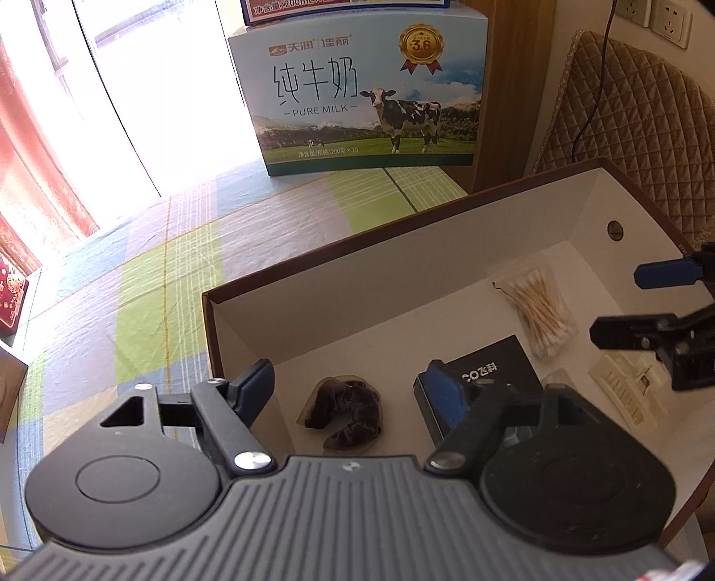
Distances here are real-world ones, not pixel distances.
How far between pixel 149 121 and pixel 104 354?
1.30 metres

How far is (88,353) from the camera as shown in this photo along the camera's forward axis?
29.8 centimetres

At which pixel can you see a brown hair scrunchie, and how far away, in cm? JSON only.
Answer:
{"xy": [345, 413], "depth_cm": 22.6}

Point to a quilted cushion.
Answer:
(634, 130)

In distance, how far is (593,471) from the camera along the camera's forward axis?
4.7cm

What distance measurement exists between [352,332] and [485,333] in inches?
4.57

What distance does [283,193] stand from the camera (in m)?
0.41

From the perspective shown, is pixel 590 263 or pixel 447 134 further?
pixel 447 134

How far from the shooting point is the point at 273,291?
0.20 meters

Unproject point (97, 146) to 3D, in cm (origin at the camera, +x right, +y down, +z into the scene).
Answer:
(-108.3, -59.0, 102.6)

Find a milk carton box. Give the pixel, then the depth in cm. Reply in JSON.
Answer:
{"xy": [370, 93], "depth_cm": 32.7}

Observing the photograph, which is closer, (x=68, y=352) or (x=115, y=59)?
(x=68, y=352)

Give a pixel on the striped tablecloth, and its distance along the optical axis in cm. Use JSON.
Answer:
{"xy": [147, 276], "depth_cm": 35.3}

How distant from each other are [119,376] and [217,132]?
138.8cm

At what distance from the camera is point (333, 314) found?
0.800 ft

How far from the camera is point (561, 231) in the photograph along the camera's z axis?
29.1 cm

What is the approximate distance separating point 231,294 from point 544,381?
0.713 feet

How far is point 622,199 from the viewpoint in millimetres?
219

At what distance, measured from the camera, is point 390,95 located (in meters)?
0.33

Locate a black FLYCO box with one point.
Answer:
(487,372)

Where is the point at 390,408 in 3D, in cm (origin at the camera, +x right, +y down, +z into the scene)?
(3.1, 9.6, 24.6)

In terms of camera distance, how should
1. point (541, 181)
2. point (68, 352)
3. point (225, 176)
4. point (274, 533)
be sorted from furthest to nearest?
1. point (225, 176)
2. point (68, 352)
3. point (541, 181)
4. point (274, 533)

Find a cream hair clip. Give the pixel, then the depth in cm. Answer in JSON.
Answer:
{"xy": [625, 393], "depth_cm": 19.2}
